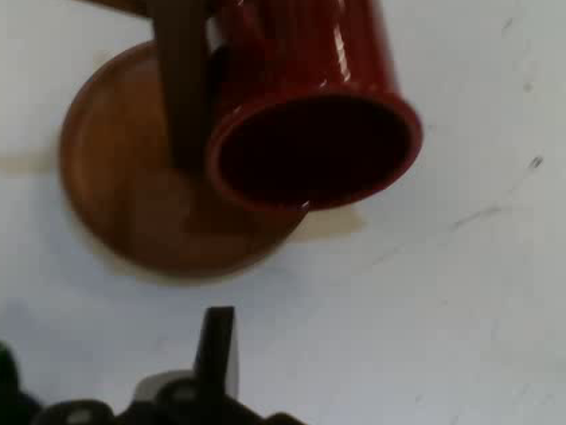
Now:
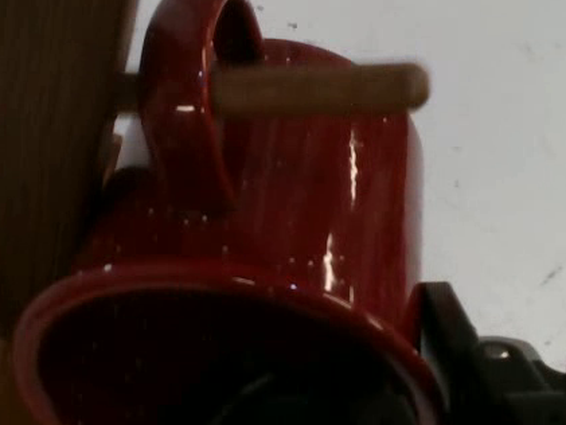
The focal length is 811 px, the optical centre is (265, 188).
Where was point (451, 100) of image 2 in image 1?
out of view
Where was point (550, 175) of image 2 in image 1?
out of view
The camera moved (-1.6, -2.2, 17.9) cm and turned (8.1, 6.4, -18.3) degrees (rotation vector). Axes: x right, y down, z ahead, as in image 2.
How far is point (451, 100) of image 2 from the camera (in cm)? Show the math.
In image 1: out of view, so can't triangulate
Depth ≈ 38.8 cm
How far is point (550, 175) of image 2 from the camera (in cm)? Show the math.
In image 1: out of view, so can't triangulate
Depth ≈ 37.8 cm
